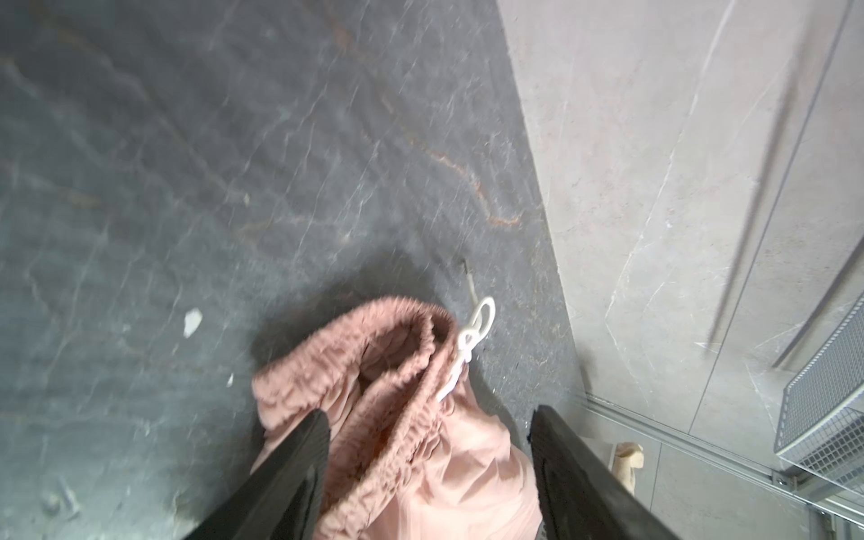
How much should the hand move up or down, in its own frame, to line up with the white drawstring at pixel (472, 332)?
1.8in down
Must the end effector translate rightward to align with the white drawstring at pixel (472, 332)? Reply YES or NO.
YES
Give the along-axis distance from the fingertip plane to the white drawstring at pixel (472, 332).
4.0in
